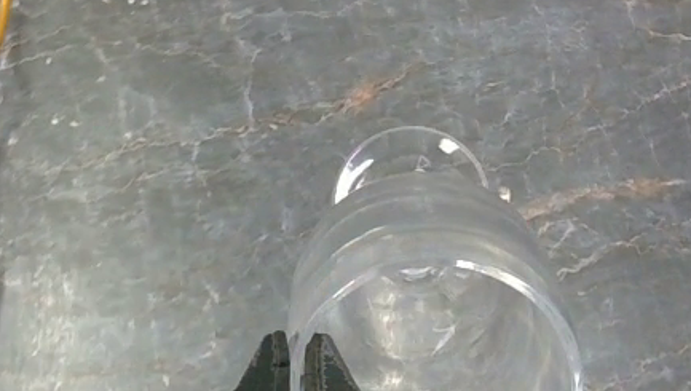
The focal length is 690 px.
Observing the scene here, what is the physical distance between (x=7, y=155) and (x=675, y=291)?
0.381m

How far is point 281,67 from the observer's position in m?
0.384

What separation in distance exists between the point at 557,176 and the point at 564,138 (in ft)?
0.070

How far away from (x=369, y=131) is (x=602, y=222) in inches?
5.50

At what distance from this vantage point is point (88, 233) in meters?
0.374

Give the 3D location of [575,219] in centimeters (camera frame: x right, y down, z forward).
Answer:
(12.7, 1.4, 39.2)

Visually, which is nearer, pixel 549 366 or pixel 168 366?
pixel 549 366

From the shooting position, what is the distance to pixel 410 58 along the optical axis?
1.276 ft

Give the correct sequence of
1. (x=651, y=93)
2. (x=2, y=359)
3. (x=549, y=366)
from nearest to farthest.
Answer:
(x=549, y=366) → (x=2, y=359) → (x=651, y=93)

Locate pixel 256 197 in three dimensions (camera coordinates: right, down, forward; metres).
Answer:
(-0.050, 0.001, 0.381)

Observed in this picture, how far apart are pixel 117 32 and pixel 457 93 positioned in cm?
18.8

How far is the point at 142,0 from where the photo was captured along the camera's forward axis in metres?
0.380

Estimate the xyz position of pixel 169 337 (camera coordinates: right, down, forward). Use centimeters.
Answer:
(-9.8, 7.9, 37.5)

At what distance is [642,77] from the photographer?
1.303ft

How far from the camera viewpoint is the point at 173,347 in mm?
375

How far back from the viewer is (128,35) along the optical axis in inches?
14.93

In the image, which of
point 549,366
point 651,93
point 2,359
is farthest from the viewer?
point 651,93

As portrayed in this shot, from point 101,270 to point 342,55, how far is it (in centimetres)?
17.8

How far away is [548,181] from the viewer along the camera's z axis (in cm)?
39.2

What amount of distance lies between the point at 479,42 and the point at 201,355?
0.231 meters

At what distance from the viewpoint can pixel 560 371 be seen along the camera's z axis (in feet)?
0.527

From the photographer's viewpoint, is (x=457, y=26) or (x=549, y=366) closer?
(x=549, y=366)
